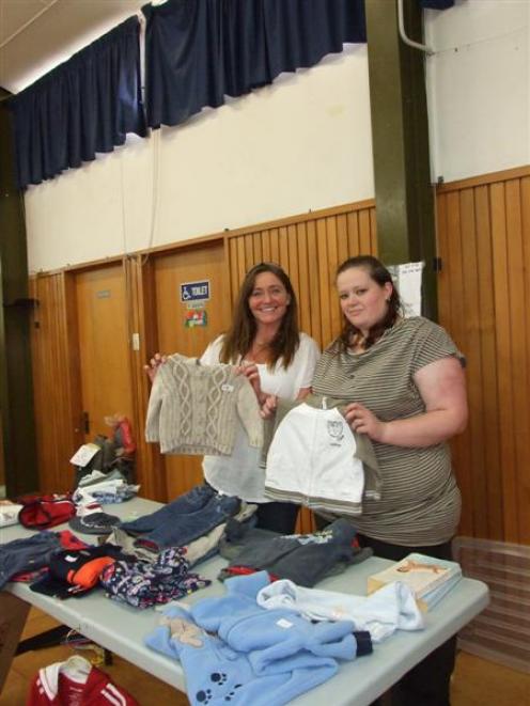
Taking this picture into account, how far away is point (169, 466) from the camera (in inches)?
178

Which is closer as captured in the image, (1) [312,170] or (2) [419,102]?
(2) [419,102]

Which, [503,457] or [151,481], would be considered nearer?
[503,457]

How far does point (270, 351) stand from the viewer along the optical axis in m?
2.23

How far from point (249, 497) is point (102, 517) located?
0.62m

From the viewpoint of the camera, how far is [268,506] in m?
2.13

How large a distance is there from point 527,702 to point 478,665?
11.0 inches

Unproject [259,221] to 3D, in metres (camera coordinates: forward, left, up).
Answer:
(3.71, 0.04, 0.85)

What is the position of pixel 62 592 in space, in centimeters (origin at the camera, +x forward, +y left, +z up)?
(164, 58, -68)

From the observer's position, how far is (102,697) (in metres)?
1.89

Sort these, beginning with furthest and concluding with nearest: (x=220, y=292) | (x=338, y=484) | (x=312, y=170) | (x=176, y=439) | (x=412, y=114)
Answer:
(x=220, y=292) → (x=312, y=170) → (x=412, y=114) → (x=176, y=439) → (x=338, y=484)

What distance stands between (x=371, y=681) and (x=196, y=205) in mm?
3491

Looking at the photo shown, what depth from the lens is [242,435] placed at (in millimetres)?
2264

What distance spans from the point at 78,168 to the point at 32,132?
29.2 inches

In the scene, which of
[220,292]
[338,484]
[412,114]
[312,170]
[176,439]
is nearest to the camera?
[338,484]

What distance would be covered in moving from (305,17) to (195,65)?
0.94 meters

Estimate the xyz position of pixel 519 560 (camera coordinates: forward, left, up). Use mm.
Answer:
(2668, -1181, -961)

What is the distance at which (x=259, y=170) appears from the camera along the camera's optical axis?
146 inches

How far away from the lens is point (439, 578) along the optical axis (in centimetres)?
149

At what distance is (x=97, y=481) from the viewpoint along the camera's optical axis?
278 centimetres

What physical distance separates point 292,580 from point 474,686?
1547mm

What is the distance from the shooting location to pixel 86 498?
2.57 metres
